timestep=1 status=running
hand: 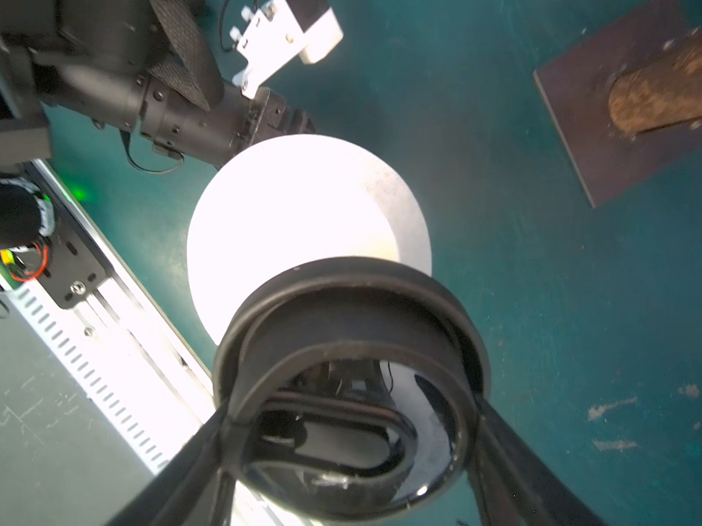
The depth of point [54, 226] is thirty centimetres.
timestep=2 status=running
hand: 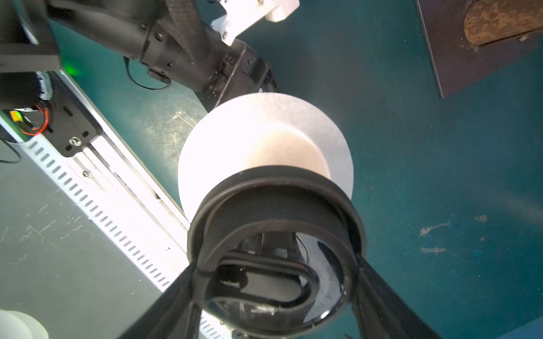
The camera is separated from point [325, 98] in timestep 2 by twenty-nine centimetres.
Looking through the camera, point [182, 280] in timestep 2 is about eight centimetres away.
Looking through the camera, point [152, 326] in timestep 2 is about six centimetres away.
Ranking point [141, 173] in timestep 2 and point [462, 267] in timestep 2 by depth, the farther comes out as point [462, 267] in timestep 2.
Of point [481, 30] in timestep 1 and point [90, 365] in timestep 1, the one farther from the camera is point [90, 365] in timestep 1.
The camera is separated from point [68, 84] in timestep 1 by fifteen centimetres.
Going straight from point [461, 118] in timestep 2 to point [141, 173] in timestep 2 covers fifty-one centimetres.
